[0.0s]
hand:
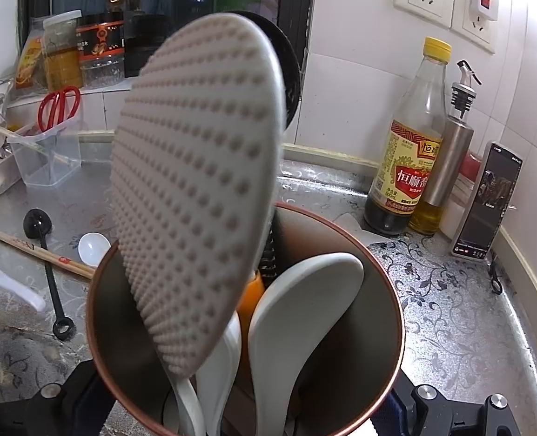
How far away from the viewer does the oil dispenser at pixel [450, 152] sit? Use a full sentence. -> From the lens, the oil dispenser at pixel [450, 152] is about 30 centimetres away.
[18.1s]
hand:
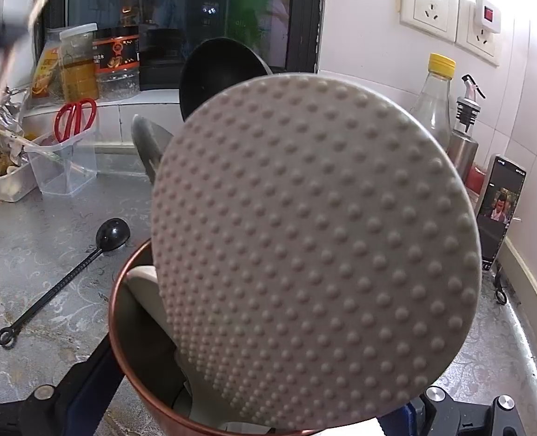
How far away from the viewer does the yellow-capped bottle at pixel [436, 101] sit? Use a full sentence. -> By my estimate, the yellow-capped bottle at pixel [436, 101] is 26 centimetres from the camera.
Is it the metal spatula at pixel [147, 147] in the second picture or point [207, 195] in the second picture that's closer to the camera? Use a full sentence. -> Of the metal spatula at pixel [147, 147] in the second picture and point [207, 195] in the second picture, the lower depth value goes to point [207, 195] in the second picture.
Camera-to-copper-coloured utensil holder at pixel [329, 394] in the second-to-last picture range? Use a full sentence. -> In camera coordinates, the copper-coloured utensil holder at pixel [329, 394] in the second-to-last picture has a depth of 10 centimetres.
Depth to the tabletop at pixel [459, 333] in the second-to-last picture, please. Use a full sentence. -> The tabletop at pixel [459, 333] in the second-to-last picture appears at a camera distance of 23 centimetres.
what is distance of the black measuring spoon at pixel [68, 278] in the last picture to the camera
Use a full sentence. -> From the lens, the black measuring spoon at pixel [68, 278] in the last picture is about 23 centimetres away.
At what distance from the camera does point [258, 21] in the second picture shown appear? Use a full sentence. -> The range from the camera to point [258, 21] in the second picture shown is 42 centimetres.
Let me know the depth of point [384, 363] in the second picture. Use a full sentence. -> Measured from the camera, point [384, 363] in the second picture is 4 centimetres away.
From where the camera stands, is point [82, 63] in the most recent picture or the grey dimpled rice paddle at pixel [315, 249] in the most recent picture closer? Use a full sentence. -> Checking point [82, 63] in the most recent picture against the grey dimpled rice paddle at pixel [315, 249] in the most recent picture, the one with less depth is the grey dimpled rice paddle at pixel [315, 249] in the most recent picture.
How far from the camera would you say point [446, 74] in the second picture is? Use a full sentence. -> The scene depth at point [446, 74] in the second picture is 24 centimetres.
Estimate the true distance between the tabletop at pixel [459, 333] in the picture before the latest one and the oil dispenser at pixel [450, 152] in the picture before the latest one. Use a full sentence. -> The straight-line distance between the tabletop at pixel [459, 333] in the picture before the latest one and the oil dispenser at pixel [450, 152] in the picture before the latest one is 21 centimetres.
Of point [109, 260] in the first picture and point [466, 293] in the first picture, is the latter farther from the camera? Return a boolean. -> true
